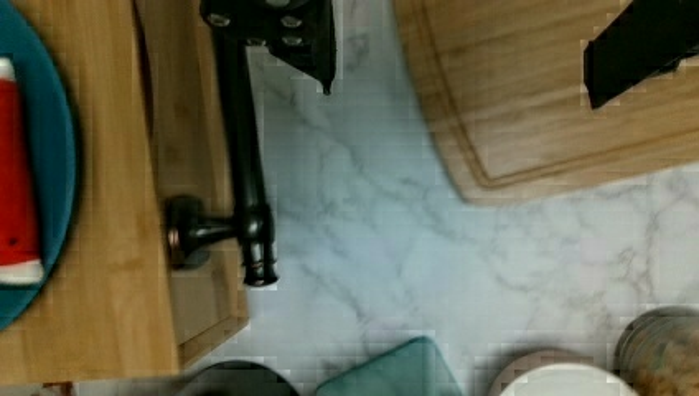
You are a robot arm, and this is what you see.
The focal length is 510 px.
> Estimate the camera's range to the round black metal bar handle seen at (x=243, y=149). (Unit: centimetres)
34.6 cm.
> Determine whether the spot at (x=675, y=114) is located at a distance greater than 63 cm from the camera.
No.
> How far does the camera sit from the spot at (x=594, y=373) (centimetres)?
34.3 cm.
> Which is the closer of the two, the spot at (x=584, y=117) or the spot at (x=2, y=167)?
The spot at (x=2, y=167).
> Estimate how far the spot at (x=594, y=373) lies from the spot at (x=584, y=117) in the physical scene. (Unit: centimetres)
18.3 cm.
> Tell me how far into the scene the spot at (x=368, y=365) sits, measured from the camera. (Unit: centimetres)
42.4 cm.
